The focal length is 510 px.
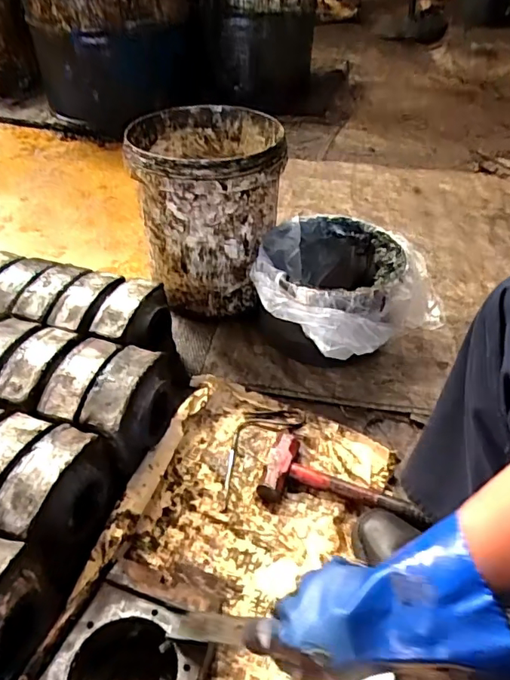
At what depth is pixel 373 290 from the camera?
0.865 m

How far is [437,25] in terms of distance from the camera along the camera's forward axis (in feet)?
5.766

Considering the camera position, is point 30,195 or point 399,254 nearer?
point 399,254

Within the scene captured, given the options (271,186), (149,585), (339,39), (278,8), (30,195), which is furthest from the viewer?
(339,39)

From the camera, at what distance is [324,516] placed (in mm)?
765

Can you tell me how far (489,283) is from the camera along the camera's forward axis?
1.103m

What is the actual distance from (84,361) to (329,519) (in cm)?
43.3

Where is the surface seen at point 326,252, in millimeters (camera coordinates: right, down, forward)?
(150, -185, 1073)

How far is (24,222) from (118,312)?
0.656 metres

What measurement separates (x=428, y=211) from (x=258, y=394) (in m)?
0.751

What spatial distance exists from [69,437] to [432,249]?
0.920 m

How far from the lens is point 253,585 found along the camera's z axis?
69.1cm

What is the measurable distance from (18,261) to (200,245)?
1.093 ft

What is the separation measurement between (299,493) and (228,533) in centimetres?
12.7

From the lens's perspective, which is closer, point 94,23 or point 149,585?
point 149,585

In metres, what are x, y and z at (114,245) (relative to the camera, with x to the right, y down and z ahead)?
(-0.338, -0.227, 1.225)

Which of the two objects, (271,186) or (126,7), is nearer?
(271,186)

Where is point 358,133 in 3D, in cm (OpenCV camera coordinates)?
(32.1, -64.1, 157.9)

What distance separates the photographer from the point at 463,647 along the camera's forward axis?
1.191 feet

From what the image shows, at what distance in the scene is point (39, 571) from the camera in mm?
610

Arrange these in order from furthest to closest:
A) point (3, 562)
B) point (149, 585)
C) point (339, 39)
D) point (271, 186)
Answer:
point (339, 39)
point (271, 186)
point (149, 585)
point (3, 562)

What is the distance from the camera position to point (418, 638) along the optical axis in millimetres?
378

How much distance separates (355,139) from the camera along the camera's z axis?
155.5 cm
